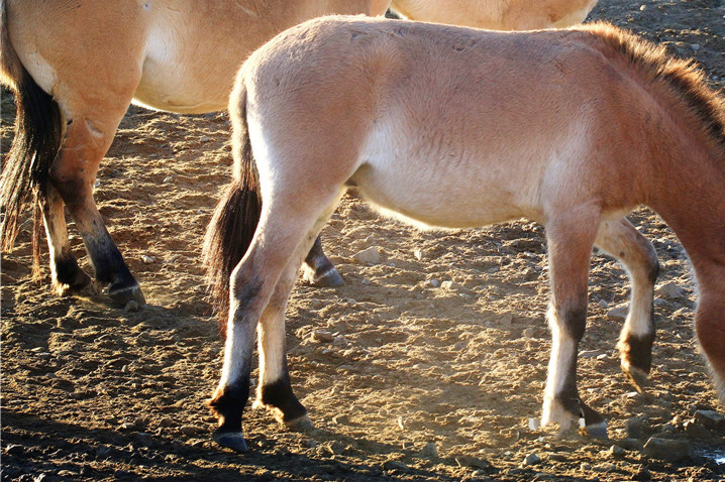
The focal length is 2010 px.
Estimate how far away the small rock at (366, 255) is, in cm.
1333.6
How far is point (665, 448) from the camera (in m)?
9.250
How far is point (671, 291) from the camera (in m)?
12.484
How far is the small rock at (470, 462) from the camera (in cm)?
889.1
